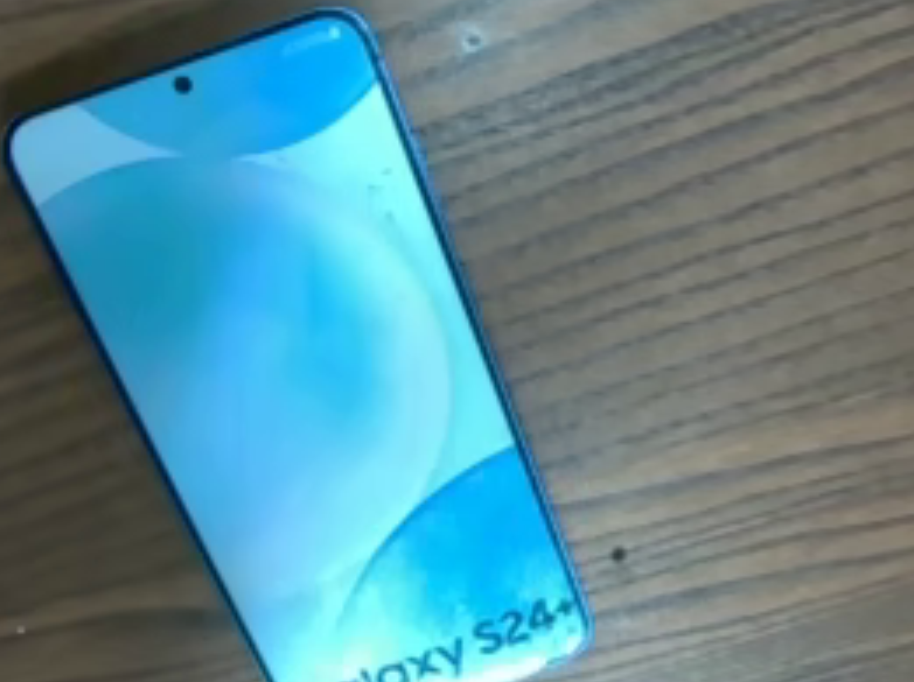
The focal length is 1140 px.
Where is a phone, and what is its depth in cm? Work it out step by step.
Location: (225, 190)
Edges: (152, 444), (473, 322)
Size in the image = √((473 - 152)² + (444 - 322)²) = 343 px
Physical size ≈ 7.2 cm
Depth = focal length × physical size / size in the image = 1140 × 7.2 / 343 = 23.9 cm
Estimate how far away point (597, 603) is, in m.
0.283
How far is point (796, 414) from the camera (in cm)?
28.0
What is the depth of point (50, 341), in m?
0.238
